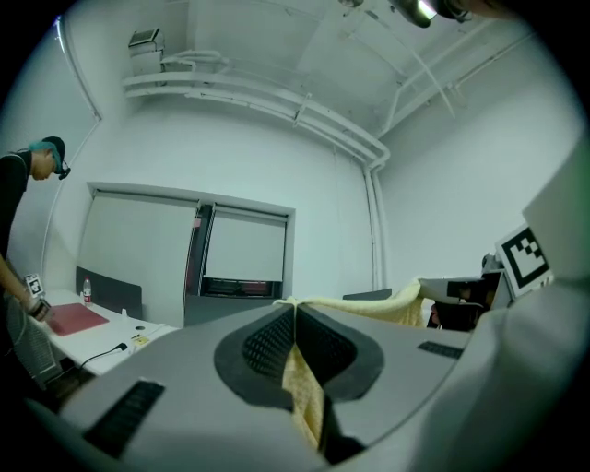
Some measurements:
Depth estimate for the surface at column 186, row 225, please. Measure in centimetres.
97.9 centimeters
Estimate the distance that separates the surface at column 218, row 169 and the surface at column 243, row 201. Measure in centimetres.
36.5 centimeters
Along the viewing direction, how far away is the surface at column 243, row 201? Measure in centimetres.
111.9 centimeters
Looking at this photo, would you say the surface at column 218, row 311 is nearer to the camera than the surface at column 308, row 154? Yes or no?
yes
Determine whether the surface at column 375, row 289 or the surface at column 315, row 289 is closer to the camera.
the surface at column 315, row 289
Let me know the depth of the surface at column 218, row 169. Measure in centimetres.
104.5 centimeters
What distance separates the surface at column 375, row 289 from the surface at column 218, row 311? Measure in centimetres.
156.3 centimeters
